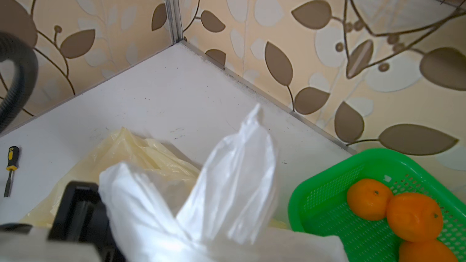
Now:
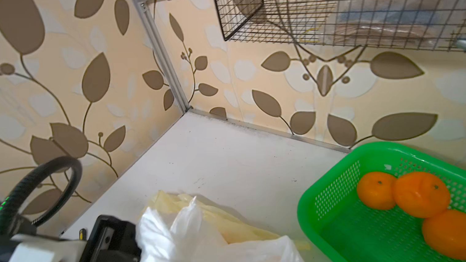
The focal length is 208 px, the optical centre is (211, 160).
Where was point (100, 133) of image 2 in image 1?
[58, 28]
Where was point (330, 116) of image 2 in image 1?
[343, 104]
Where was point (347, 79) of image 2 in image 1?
[386, 67]
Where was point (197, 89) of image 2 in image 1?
[199, 17]
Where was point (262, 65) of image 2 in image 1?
[293, 12]
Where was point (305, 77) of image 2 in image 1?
[338, 47]
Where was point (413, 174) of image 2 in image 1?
[417, 195]
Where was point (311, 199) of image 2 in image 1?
[306, 192]
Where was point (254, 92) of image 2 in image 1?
[268, 45]
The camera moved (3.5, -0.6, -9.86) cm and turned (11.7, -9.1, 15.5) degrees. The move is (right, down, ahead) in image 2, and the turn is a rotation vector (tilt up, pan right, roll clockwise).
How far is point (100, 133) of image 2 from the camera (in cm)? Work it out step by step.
Same point in image 1: (58, 28)
Lens distortion: small, but non-square pixels can throw off triangulation
Depth ≈ 74.7 cm
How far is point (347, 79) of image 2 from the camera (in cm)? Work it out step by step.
Same point in image 1: (386, 67)
Lens distortion: small, but non-square pixels can throw off triangulation
Depth ≈ 46.5 cm
